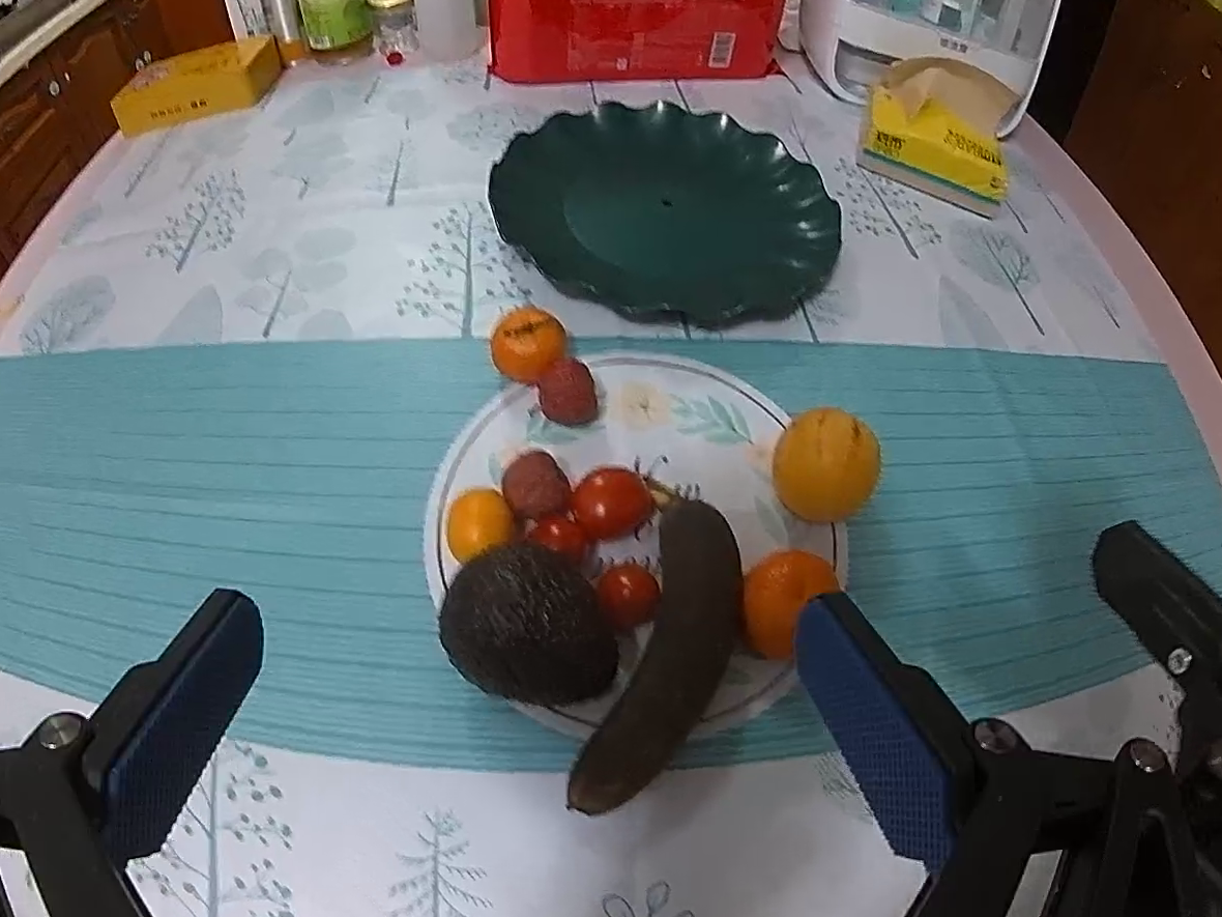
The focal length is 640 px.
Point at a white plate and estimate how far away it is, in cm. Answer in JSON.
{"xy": [682, 422], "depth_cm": 32.4}
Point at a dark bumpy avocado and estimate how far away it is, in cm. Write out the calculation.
Position in the image: (522, 628)
Edges: (453, 665), (594, 597)
Size in the image = sqrt((594 - 453)**2 + (665 - 597)**2) = 157 px
Actual size ~ 5.7 cm
Depth = focal length * actual size / size in the image = 640 * 5.7 / 157 = 23.2 cm
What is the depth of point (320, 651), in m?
0.263
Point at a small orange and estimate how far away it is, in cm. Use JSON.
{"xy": [786, 581], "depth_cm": 23.6}
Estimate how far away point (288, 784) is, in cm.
22.7
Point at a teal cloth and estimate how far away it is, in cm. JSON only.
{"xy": [102, 488], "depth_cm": 31.3}
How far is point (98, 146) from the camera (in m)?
1.345
